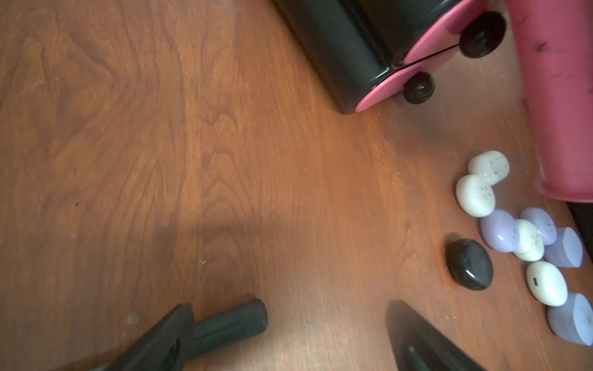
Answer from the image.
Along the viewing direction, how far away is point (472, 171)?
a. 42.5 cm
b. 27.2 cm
b. 27.2 cm
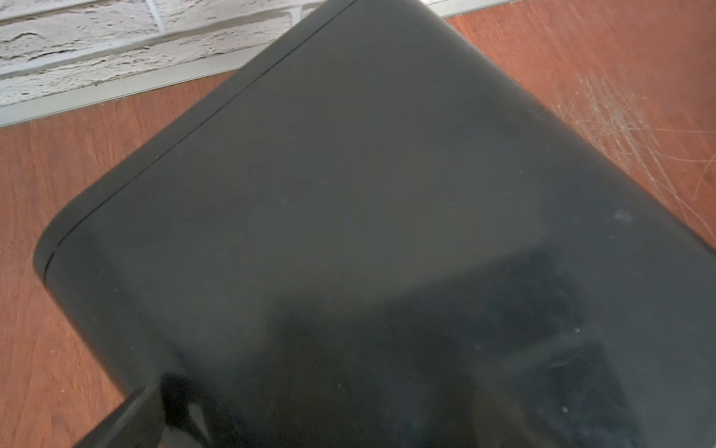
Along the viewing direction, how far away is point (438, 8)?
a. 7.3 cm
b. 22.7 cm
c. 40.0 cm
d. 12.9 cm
c. 40.0 cm
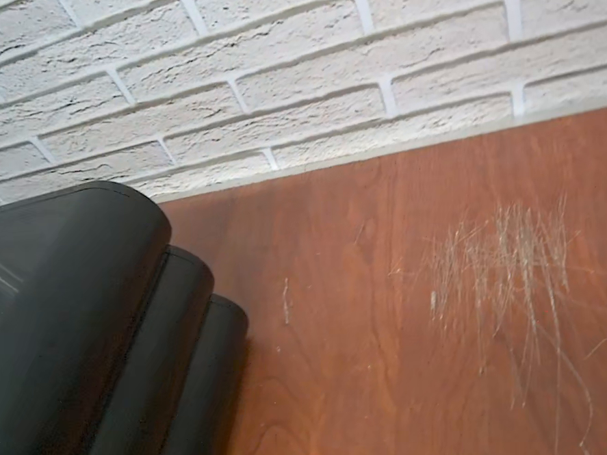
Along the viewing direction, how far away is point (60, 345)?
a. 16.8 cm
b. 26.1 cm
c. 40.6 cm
b. 26.1 cm
